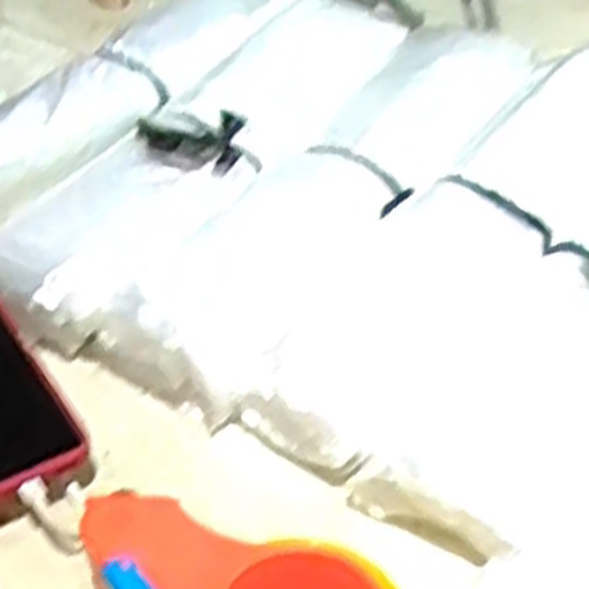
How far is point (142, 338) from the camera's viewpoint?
61.1 cm

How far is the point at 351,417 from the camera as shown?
56.5cm

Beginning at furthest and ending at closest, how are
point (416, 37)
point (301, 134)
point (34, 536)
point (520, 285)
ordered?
point (416, 37), point (301, 134), point (520, 285), point (34, 536)

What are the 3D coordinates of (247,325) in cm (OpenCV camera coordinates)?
(-2.5, 1.7, 58.4)

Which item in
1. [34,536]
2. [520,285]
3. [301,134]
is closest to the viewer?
[34,536]

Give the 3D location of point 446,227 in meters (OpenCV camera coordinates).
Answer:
(0.092, -0.040, 0.680)

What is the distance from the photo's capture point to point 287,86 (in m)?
0.78

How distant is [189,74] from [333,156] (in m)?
0.14

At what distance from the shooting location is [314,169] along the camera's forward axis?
71.9cm

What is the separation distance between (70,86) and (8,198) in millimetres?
101

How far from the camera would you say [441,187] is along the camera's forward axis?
70.7cm

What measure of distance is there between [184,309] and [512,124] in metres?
0.28

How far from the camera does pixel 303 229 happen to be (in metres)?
0.66

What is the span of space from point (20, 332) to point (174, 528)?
0.20m

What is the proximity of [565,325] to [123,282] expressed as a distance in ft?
0.80

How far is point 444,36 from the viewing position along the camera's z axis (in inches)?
33.23

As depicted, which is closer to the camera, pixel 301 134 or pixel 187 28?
pixel 301 134

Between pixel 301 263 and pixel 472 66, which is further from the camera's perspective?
pixel 472 66

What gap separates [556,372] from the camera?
23.36 inches

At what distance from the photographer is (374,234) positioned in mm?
669

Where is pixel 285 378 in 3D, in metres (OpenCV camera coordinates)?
(-0.005, 0.044, 0.574)

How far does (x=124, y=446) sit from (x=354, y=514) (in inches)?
5.59

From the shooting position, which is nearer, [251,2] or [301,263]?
[301,263]
